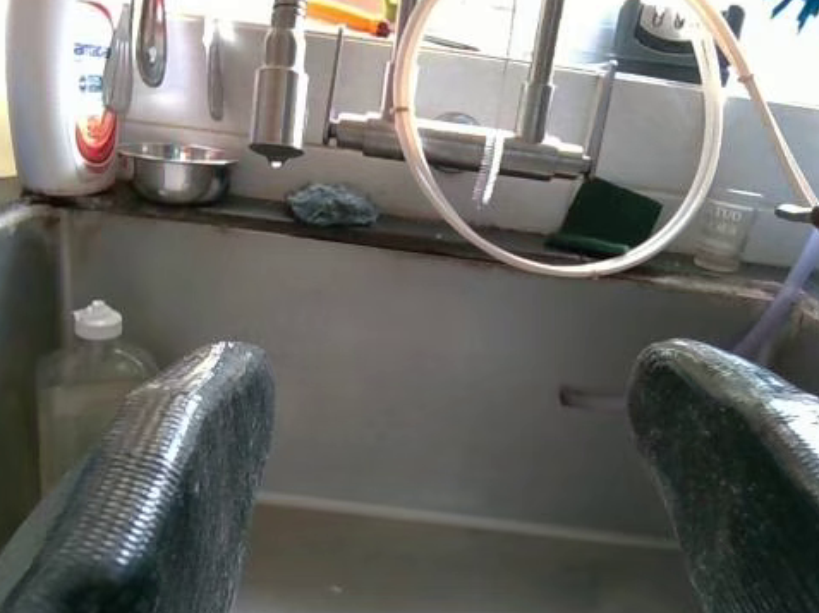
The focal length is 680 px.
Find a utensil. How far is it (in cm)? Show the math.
Position in the image: (172, 174)
Edges: (133, 170), (228, 178)
Size in pixels = √((228 − 133)² + (178 − 170)²) = 95 px
True size ≈ 6.5 cm
Depth = focal length × true size / size in pixels = 680 × 6.5 / 95 = 46.5 cm
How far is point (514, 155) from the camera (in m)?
0.474
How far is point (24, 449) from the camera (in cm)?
46.5
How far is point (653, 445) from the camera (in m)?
0.098
